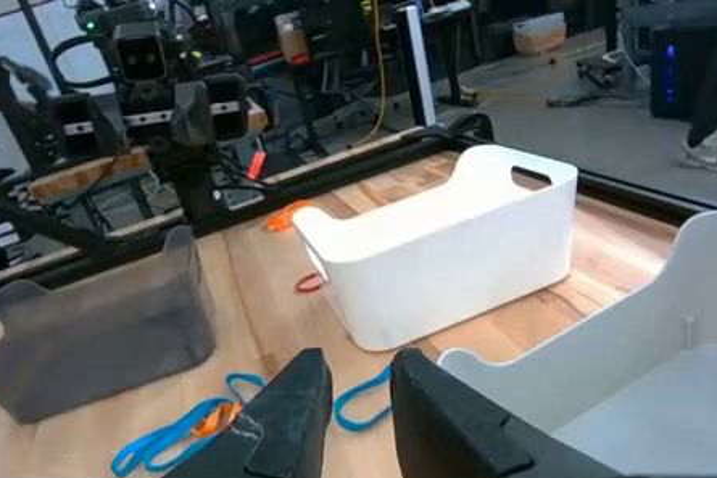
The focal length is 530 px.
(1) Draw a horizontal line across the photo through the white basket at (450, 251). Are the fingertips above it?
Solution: no
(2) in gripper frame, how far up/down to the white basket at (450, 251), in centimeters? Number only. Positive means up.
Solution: -4.7
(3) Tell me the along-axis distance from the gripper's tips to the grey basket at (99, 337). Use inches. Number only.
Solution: 10.4
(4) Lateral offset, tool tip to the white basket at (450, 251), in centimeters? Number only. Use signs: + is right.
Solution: 7.7
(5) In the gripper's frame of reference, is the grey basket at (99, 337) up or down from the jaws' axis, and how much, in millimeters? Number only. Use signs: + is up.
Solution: -121
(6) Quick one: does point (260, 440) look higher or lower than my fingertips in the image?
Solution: lower
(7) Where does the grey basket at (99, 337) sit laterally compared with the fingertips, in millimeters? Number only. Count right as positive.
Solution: -179
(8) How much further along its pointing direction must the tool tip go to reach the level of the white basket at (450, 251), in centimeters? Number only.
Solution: 24.5
